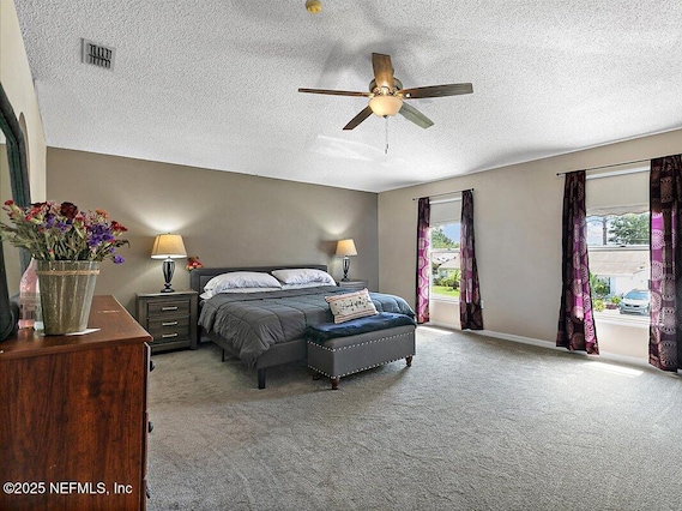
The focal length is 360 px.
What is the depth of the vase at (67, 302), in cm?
122.1
